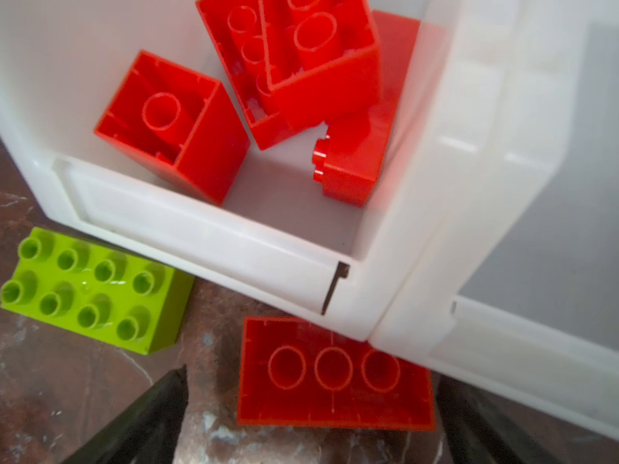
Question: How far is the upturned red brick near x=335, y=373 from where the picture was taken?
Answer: 9.0 cm

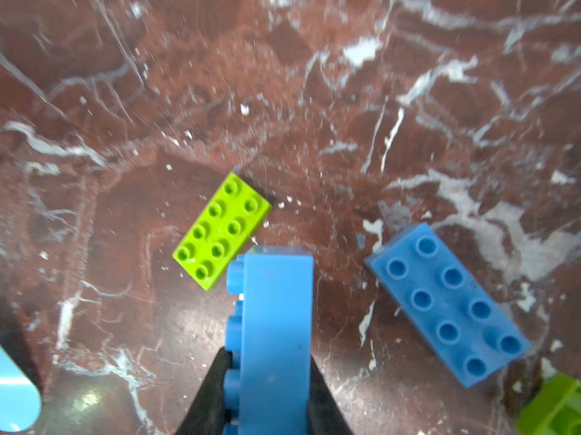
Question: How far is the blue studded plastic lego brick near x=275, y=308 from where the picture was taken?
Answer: 6.7 cm

